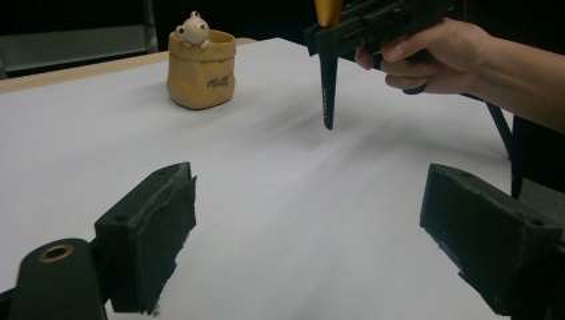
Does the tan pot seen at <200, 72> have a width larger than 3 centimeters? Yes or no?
yes

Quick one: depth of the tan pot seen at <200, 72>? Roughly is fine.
about 0.33 meters

